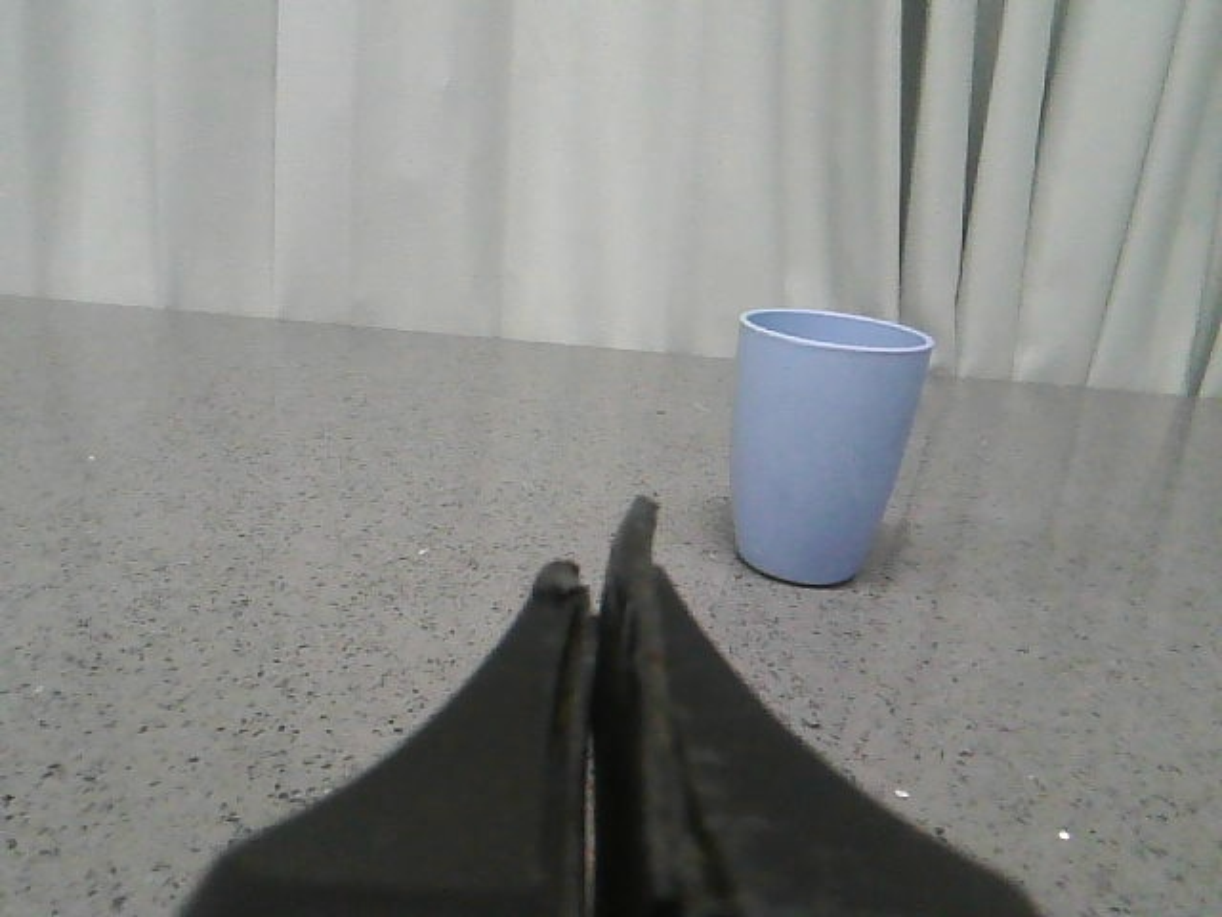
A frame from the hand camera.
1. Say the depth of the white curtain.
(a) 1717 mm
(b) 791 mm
(b) 791 mm
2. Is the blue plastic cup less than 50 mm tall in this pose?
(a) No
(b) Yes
(a) No
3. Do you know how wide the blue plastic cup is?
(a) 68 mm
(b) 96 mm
(a) 68 mm
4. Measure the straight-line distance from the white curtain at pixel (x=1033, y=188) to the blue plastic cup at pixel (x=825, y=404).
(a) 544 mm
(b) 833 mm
(a) 544 mm
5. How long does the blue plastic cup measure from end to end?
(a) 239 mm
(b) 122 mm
(b) 122 mm
